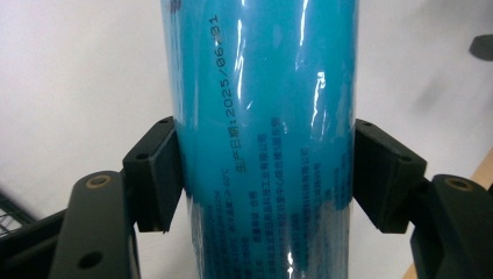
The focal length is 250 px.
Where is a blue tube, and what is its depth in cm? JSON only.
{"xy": [261, 54], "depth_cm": 6.2}
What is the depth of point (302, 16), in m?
0.061
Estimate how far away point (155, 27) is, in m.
0.188
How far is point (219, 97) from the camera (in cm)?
6.7
